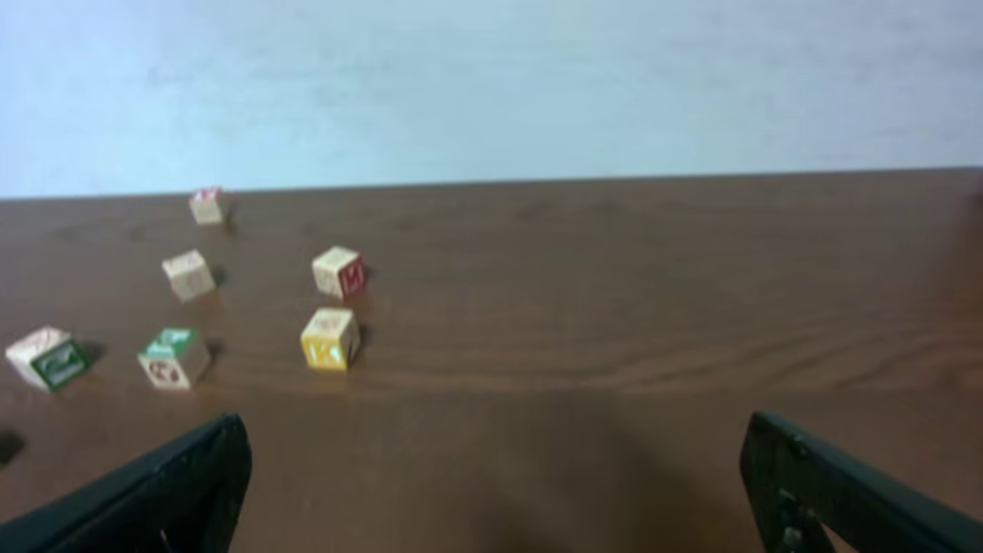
How far across, left or right, is the green block at x=59, y=366 from the jaws? Spell it out.
left by three hundred twelve millimetres
Say the depth of the green block at x=59, y=366. Spell it out.
three hundred fifty-eight millimetres
